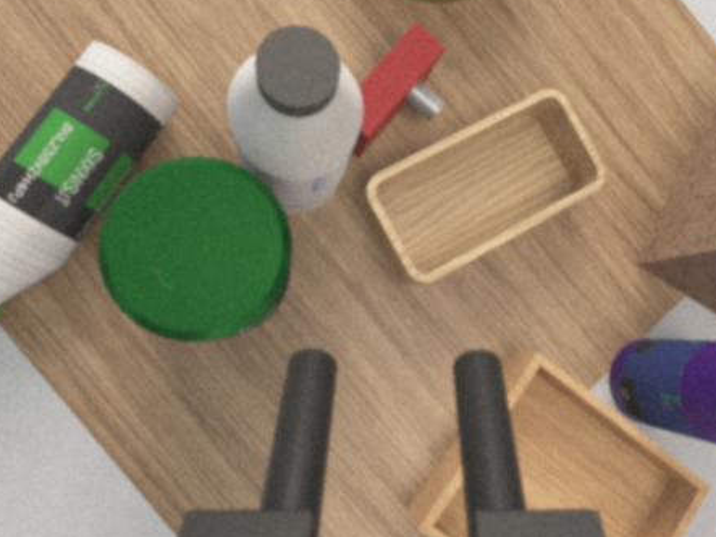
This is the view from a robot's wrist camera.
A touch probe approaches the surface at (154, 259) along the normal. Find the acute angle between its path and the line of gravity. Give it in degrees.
0

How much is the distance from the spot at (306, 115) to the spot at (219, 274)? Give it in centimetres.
7

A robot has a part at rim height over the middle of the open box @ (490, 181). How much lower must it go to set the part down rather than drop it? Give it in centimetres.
4

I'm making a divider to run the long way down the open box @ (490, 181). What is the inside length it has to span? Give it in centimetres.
12

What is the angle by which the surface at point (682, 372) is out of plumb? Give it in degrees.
0

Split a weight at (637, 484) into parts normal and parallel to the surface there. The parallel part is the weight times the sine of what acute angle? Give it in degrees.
0

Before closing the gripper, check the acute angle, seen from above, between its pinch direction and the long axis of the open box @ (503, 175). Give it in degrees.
30

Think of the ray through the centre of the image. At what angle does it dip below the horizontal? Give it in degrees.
82

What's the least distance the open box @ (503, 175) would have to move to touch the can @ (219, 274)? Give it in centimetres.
5

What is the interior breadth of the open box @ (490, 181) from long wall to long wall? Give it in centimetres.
6

